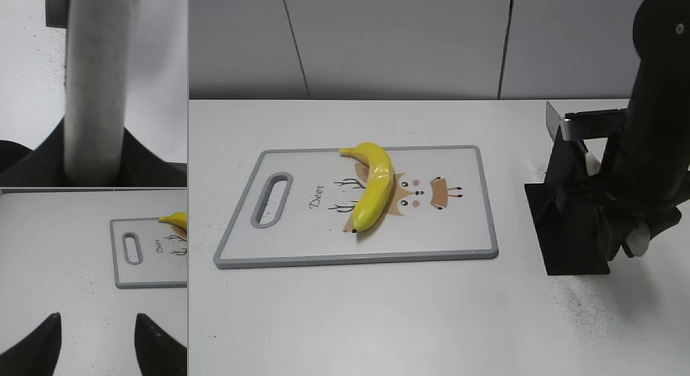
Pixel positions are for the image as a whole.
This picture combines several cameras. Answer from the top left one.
* **distance from camera to the spot at [13, 80]:** 21.7 centimetres
* **the spot at [156, 69] depth estimate:** 21.3 centimetres
* **distance from camera to the spot at [164, 153]:** 29.1 centimetres
* **the spot at [157, 26] depth:** 18.7 centimetres
* **depth difference (the spot at [143, 92] farther than the spot at [60, 13]):** 5.6 centimetres
* **3D dist the spot at [164, 153] to the spot at [13, 80]:** 23.5 centimetres
* **range to the spot at [27, 118]:** 24.8 centimetres
